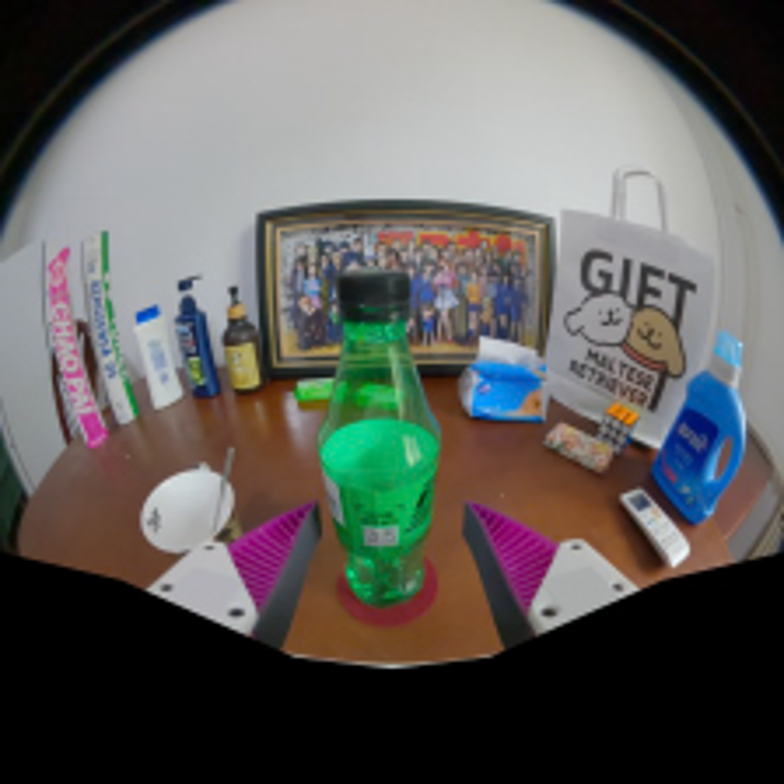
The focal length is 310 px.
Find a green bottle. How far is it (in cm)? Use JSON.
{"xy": [379, 439], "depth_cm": 13.1}
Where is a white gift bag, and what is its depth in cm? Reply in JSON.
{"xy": [631, 320], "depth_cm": 36.2}
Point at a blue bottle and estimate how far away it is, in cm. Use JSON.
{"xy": [190, 330], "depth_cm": 47.8}
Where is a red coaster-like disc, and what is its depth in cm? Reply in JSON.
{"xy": [418, 607], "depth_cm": 21.3}
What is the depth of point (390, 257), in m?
0.56
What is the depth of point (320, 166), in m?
0.51
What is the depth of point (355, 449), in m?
0.13
